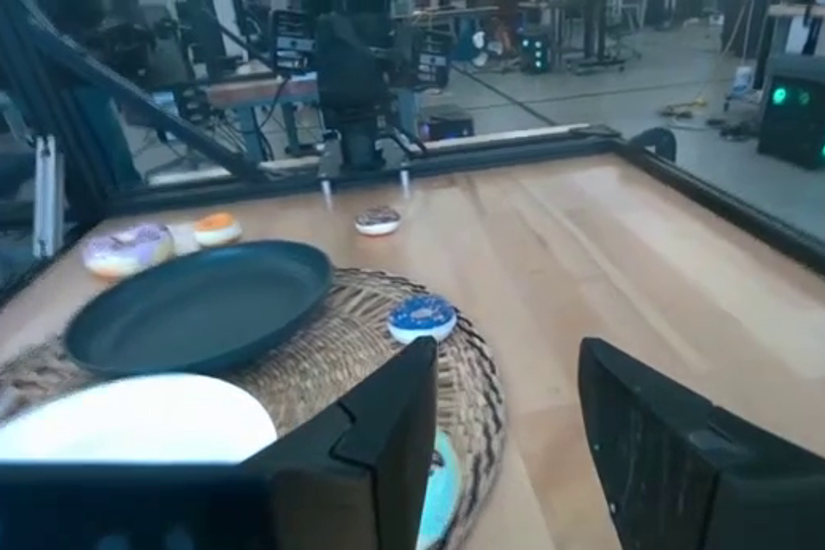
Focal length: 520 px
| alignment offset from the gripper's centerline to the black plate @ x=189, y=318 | left 227 mm, down 112 mm |
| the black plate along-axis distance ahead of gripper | 280 mm |
